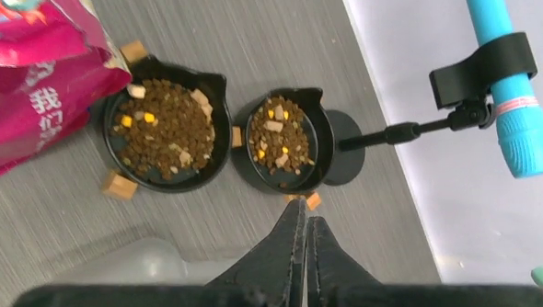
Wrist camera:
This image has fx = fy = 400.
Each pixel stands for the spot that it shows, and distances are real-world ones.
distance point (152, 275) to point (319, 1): 442 mm
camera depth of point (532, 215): 537 mm
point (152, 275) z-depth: 420 mm
